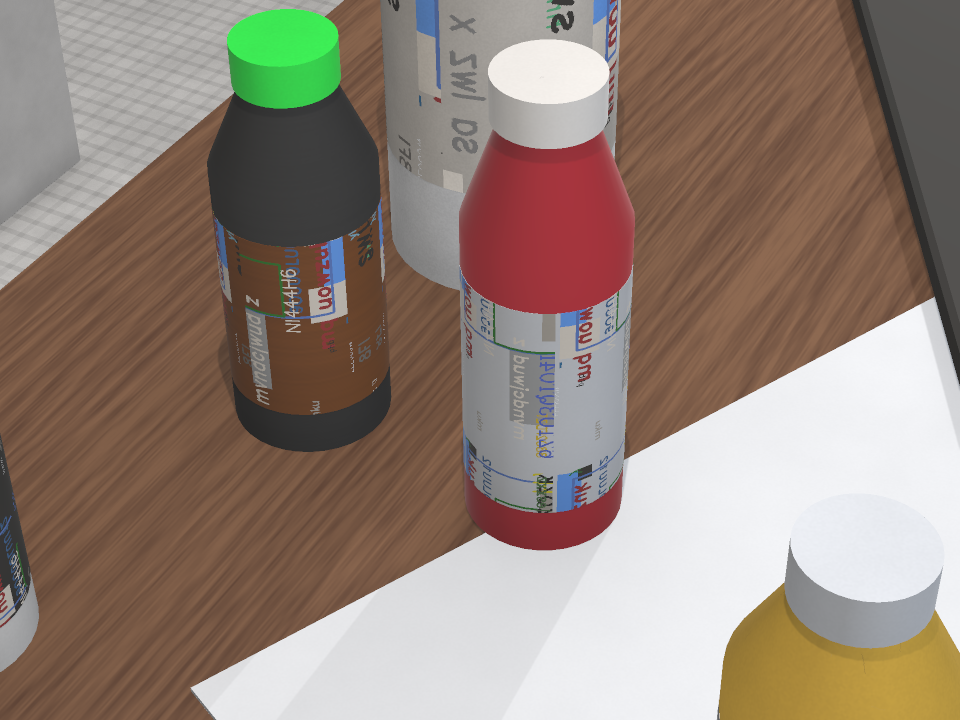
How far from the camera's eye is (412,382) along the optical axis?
2.062ft

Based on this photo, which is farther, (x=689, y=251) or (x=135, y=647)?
(x=689, y=251)

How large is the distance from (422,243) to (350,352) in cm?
8.7

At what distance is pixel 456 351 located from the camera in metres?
0.64

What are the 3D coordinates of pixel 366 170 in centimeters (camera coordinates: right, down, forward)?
(-3.2, -5.3, 55.6)

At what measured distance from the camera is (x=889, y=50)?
0.75 metres

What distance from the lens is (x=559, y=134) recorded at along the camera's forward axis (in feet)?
1.60

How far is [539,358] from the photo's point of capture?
1.718 ft

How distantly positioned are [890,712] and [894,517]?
0.126 ft

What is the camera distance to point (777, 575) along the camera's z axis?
1.841 feet

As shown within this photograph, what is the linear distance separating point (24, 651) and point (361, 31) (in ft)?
1.09

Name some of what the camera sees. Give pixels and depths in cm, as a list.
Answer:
- bottle (299,239): 55.3 cm

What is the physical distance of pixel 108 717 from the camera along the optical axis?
1.727 feet

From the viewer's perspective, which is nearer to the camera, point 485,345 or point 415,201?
point 485,345

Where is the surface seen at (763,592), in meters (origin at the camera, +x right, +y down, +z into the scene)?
(0.079, 0.065, 0.556)

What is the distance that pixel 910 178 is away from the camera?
69.1 centimetres

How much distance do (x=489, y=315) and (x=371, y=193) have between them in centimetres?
6.2

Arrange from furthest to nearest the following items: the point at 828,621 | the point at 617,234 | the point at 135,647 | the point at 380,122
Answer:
1. the point at 380,122
2. the point at 135,647
3. the point at 617,234
4. the point at 828,621
